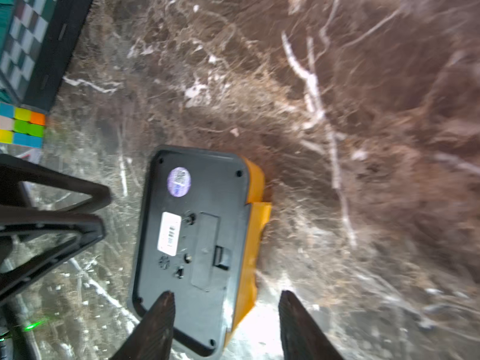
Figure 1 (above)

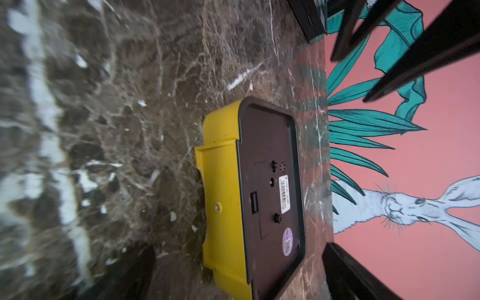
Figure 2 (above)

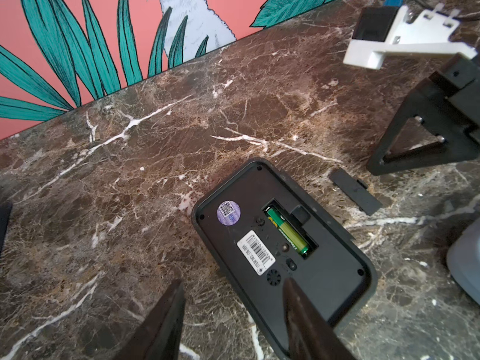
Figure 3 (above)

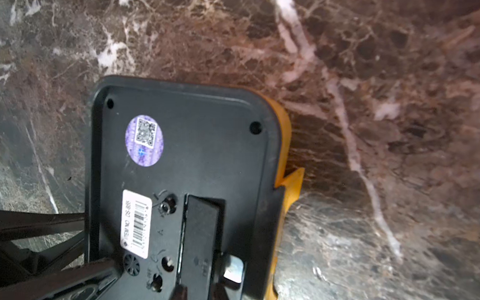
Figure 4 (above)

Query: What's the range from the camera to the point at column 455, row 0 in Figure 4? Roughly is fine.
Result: 4 in
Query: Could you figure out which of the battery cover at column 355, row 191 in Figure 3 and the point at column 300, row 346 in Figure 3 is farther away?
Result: the battery cover at column 355, row 191 in Figure 3
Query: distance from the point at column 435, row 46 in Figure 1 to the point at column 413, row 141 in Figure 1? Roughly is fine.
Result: 2 in
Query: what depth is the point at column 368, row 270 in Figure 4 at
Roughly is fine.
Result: 5 in
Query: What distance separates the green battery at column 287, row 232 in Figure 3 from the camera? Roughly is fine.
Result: 8 in
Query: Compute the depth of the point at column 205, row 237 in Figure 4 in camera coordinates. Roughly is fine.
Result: 4 in
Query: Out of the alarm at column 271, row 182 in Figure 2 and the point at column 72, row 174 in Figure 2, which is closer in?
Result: the point at column 72, row 174 in Figure 2
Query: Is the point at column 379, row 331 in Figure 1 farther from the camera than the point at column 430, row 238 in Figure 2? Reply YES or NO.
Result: NO
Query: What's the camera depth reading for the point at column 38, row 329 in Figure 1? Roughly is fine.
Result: 12 in
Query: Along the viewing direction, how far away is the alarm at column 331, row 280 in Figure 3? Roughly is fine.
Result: 7 in
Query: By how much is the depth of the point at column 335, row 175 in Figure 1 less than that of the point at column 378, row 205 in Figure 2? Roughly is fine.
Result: 10 in
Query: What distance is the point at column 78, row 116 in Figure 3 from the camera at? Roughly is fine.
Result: 13 in
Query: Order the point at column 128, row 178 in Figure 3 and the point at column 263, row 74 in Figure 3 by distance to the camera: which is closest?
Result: the point at column 128, row 178 in Figure 3
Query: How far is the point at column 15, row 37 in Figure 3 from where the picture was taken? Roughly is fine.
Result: 10 in
